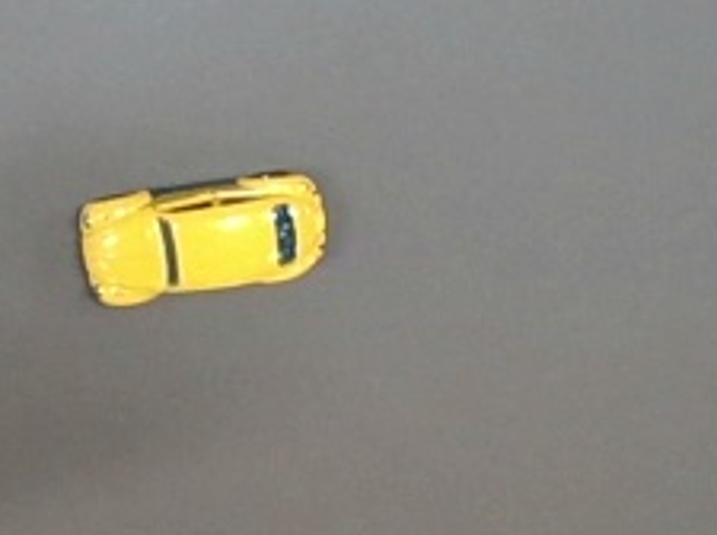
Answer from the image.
### Find the true width of the yellow beetle car at (234, 234). Write numbers in words.
Four centimetres

### Estimate the physical length of the yellow beetle car at (234, 234) from the picture. Write numbers in words.
Eleven centimetres

